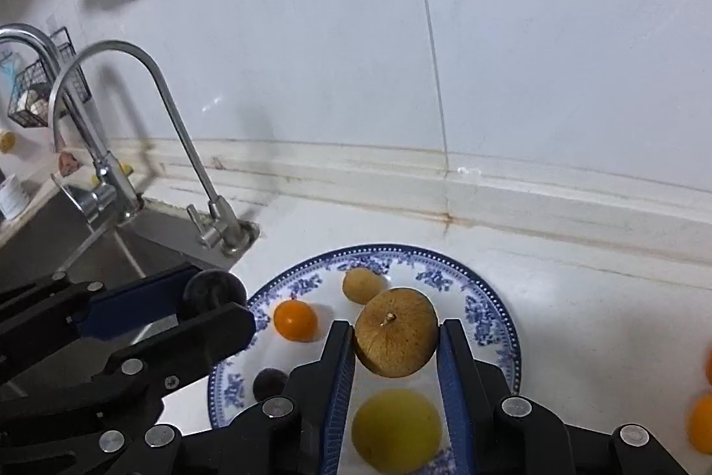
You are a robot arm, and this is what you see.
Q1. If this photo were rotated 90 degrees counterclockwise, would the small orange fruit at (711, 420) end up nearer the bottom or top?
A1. Top.

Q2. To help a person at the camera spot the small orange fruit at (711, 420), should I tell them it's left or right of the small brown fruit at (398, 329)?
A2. Right.

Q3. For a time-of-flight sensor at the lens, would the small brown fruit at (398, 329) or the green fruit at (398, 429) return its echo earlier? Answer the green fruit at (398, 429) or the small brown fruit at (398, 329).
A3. The small brown fruit.

